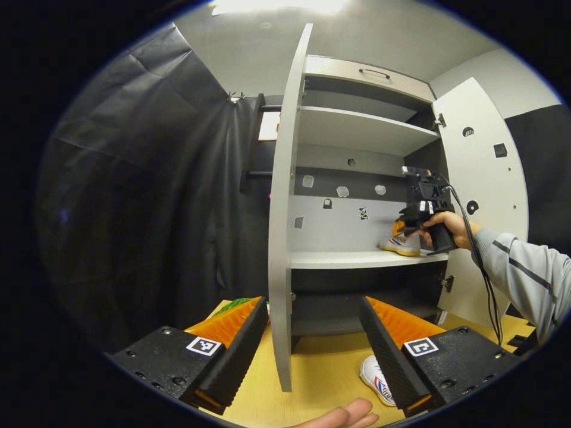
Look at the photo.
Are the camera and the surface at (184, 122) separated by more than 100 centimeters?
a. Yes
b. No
b. No
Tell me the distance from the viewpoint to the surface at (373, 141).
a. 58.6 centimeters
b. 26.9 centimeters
a. 58.6 centimeters
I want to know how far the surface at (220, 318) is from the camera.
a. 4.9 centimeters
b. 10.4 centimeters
b. 10.4 centimeters
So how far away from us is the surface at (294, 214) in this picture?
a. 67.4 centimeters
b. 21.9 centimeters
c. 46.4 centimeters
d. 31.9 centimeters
a. 67.4 centimeters
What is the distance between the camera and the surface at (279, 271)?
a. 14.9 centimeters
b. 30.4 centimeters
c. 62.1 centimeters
a. 14.9 centimeters
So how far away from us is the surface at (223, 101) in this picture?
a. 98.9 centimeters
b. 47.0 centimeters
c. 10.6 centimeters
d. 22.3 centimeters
a. 98.9 centimeters
